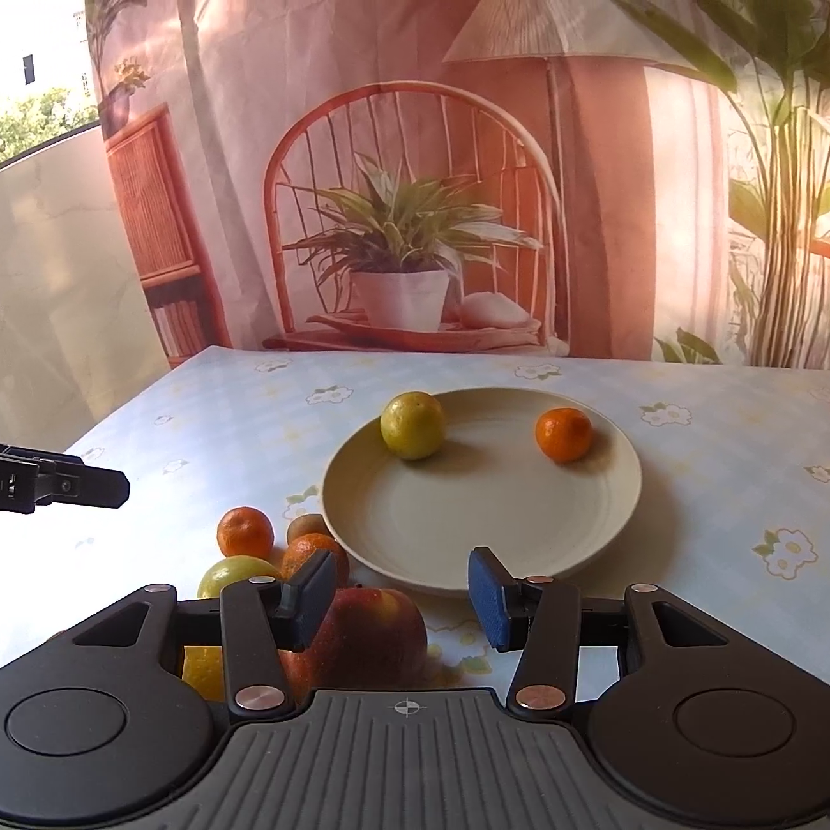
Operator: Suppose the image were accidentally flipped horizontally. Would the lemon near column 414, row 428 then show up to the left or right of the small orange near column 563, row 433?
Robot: Right
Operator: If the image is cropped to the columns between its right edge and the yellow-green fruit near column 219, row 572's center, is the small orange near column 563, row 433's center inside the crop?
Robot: Yes
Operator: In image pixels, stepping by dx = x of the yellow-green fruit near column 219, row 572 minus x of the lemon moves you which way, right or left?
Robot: Left
